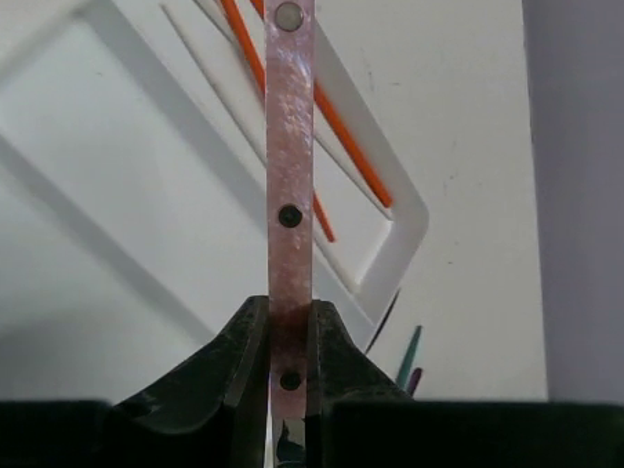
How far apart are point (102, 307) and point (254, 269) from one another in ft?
0.327

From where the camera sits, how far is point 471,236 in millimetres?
537

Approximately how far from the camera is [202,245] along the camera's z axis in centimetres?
31.7

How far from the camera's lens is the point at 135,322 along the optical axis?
289 mm

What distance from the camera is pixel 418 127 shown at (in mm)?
469

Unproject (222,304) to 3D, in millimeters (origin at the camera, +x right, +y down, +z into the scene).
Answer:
(-54, 43, 327)

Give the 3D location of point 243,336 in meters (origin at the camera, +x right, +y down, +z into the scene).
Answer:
(-0.014, 0.021, 0.110)

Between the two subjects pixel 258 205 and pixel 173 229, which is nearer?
pixel 173 229

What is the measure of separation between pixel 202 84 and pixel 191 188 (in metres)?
0.060

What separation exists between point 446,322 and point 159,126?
330 mm

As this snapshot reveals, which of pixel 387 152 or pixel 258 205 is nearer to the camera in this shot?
pixel 258 205

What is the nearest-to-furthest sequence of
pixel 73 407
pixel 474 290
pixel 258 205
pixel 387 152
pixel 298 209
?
pixel 73 407, pixel 298 209, pixel 258 205, pixel 387 152, pixel 474 290

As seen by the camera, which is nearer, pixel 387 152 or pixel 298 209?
pixel 298 209

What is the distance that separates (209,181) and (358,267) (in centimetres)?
14.7

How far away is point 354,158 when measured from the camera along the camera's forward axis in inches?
15.88

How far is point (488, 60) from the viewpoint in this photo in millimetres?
550

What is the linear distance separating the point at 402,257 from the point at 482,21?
0.275 m

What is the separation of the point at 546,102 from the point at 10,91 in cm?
60.9

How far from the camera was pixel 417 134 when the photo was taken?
1.539 feet

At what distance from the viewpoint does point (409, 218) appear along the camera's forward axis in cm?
43.1

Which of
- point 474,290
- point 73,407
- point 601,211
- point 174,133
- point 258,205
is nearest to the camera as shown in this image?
point 73,407

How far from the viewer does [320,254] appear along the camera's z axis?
381mm

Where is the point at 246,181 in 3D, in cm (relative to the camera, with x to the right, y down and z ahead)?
(-4.0, -3.2, 33.5)
